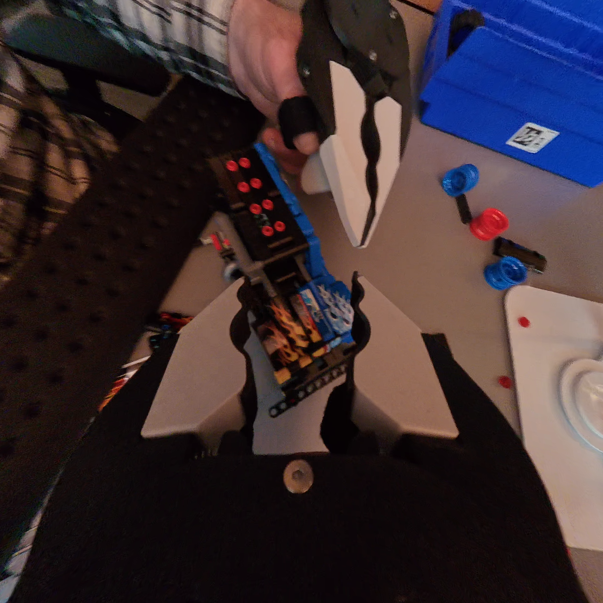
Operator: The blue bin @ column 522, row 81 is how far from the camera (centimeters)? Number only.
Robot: 27
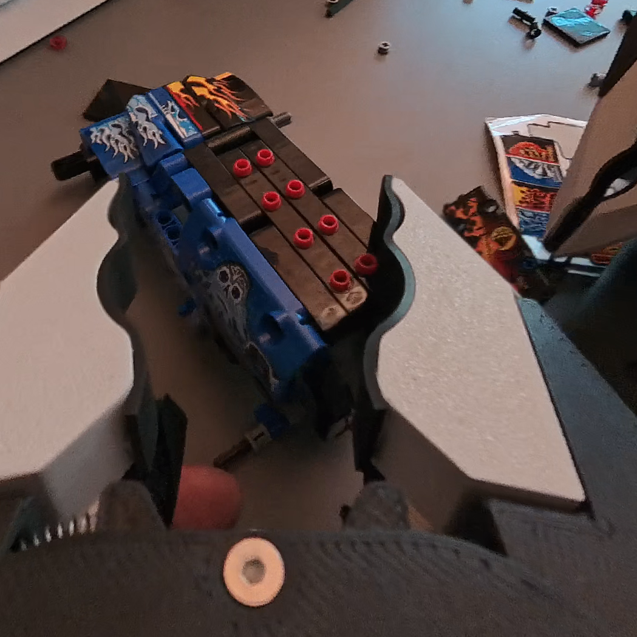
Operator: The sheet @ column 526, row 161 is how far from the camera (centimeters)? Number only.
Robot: 27
